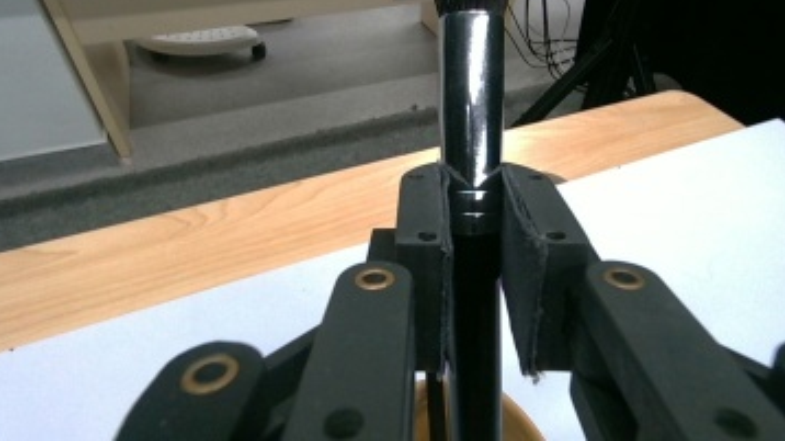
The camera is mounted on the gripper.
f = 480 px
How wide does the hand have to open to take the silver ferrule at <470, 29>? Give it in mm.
about 11 millimeters
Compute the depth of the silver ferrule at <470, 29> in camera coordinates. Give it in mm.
about 89 millimeters
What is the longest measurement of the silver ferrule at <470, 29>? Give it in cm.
about 4.2 centimeters
